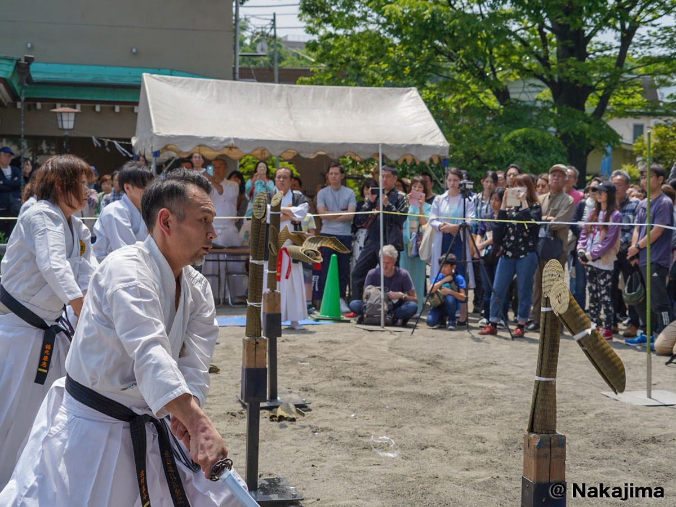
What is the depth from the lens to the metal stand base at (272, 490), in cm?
411.7
